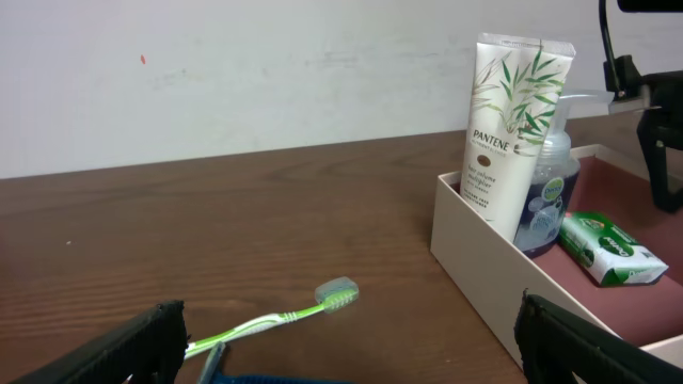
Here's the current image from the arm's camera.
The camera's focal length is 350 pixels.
Input: From the camera, how far is point [359, 191]?
Options: 41.7 in | 8.8 in | 19.1 in | 4.0 in
Output: 19.1 in
Input: Estimate the distance that separates point [377, 88] and point [157, 365].
Options: 93.0 in | 45.3 in | 22.1 in | 10.8 in
Output: 22.1 in
Input: Is point [477, 218] nearer than 21 in to the camera or not?
Options: Yes | No
Output: Yes
Input: Point [157, 365] is how far from the camera?
Options: 3.2 in | 5.6 in
Output: 3.2 in
Input: Is the camera more than 6.9 in away from point [134, 350]?
Options: Yes | No
Output: No
Input: Depth estimate for point [541, 189], please.
Options: 12.0 in | 22.4 in
Output: 12.0 in
Input: Point [377, 88] is how far from the camera?
Options: 39.7 in | 23.2 in
Output: 23.2 in
